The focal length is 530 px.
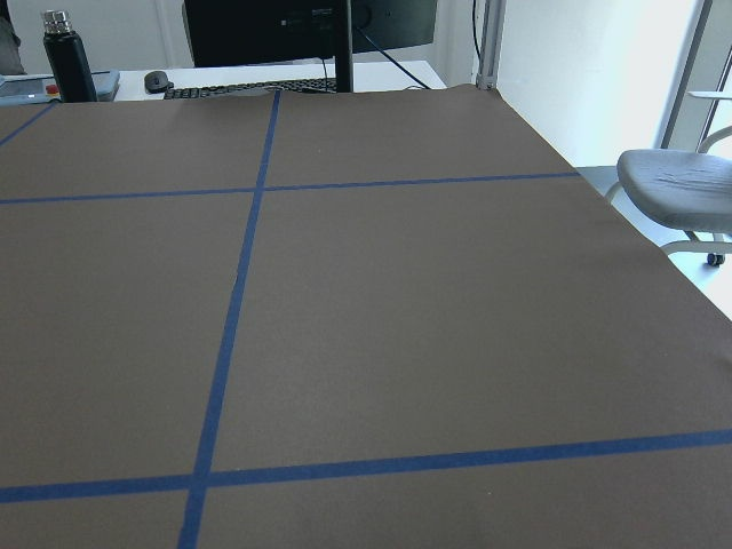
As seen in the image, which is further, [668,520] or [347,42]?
[347,42]

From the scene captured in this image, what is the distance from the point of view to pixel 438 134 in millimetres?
799

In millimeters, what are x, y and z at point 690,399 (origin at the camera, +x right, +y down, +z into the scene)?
(224, 88, 363)

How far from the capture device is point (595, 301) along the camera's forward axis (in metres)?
0.457

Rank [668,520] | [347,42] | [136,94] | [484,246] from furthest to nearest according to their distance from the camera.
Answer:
[136,94] > [347,42] > [484,246] > [668,520]

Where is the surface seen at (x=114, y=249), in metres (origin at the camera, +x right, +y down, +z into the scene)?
(-0.253, -0.023, 0.531)

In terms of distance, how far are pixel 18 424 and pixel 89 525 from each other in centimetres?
10.4

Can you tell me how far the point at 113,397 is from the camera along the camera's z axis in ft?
1.210

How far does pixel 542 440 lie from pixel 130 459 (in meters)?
0.259

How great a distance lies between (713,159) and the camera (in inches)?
69.22

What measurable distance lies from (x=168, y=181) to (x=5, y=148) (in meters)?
0.303

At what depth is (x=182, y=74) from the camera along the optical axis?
1.462 meters

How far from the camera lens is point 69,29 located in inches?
41.60

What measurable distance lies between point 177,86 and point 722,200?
1559mm

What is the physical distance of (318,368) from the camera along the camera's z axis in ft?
1.283

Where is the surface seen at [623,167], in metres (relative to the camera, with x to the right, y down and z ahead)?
(0.855, -0.349, 1.749)

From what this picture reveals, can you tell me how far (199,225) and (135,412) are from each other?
10.18 inches

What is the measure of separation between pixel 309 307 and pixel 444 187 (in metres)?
0.278

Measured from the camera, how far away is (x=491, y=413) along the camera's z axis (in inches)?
13.98

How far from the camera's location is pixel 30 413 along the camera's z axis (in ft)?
1.172

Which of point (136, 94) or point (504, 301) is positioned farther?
point (136, 94)

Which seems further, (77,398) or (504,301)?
(504,301)

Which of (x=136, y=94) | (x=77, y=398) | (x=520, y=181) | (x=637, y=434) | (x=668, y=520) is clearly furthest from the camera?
(x=136, y=94)
